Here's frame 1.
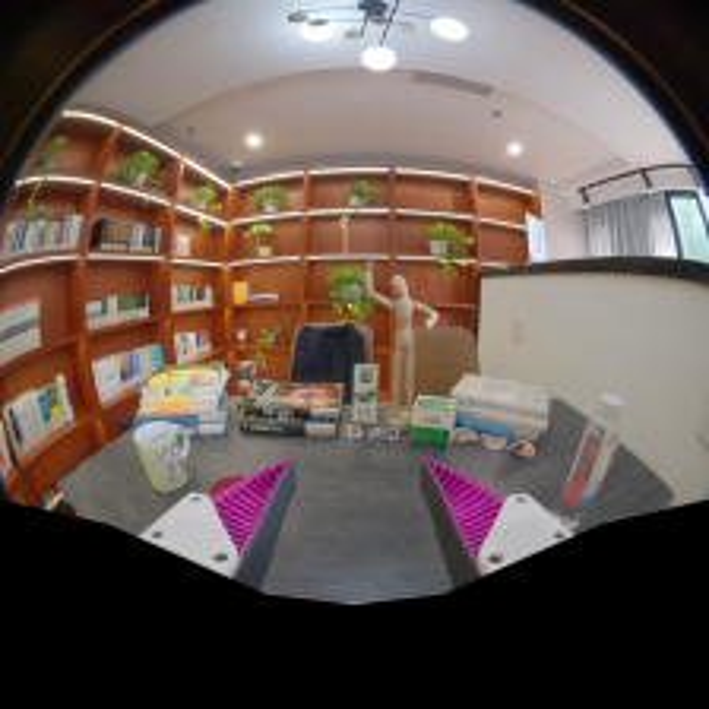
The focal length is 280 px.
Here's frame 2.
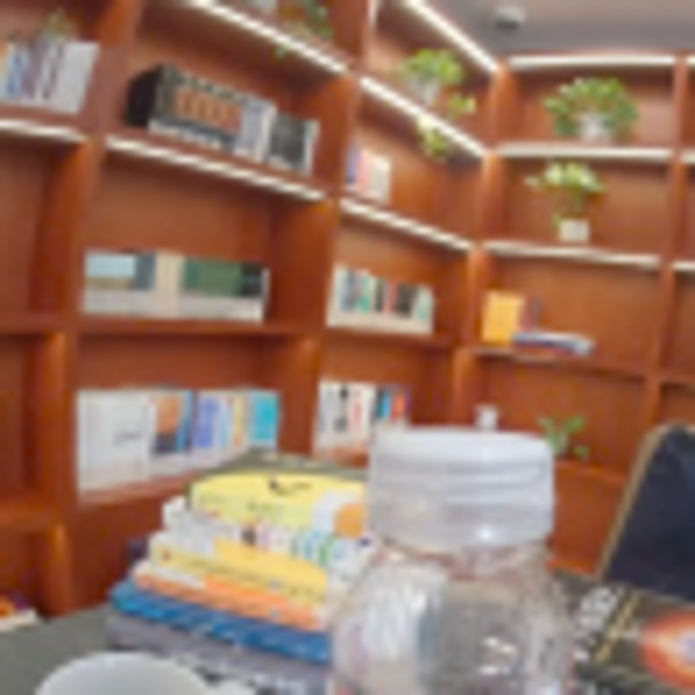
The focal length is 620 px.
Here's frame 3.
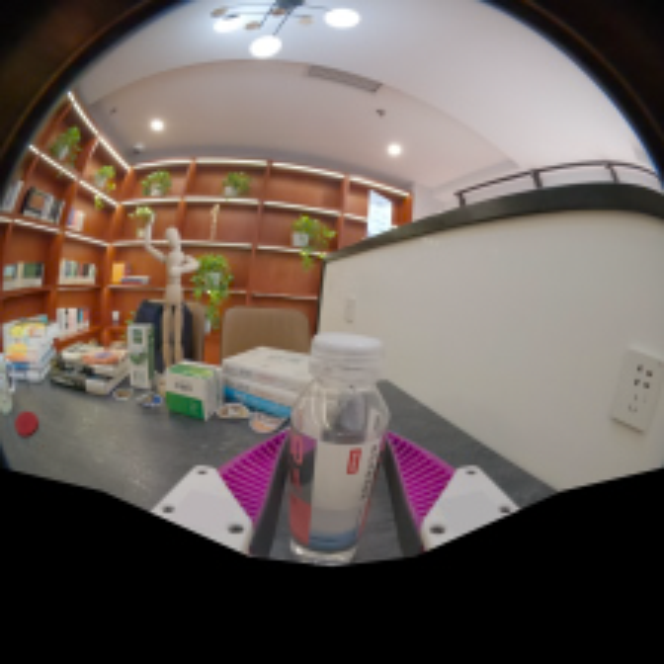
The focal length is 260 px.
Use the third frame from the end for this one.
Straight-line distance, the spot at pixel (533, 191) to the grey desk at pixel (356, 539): 121 inches.
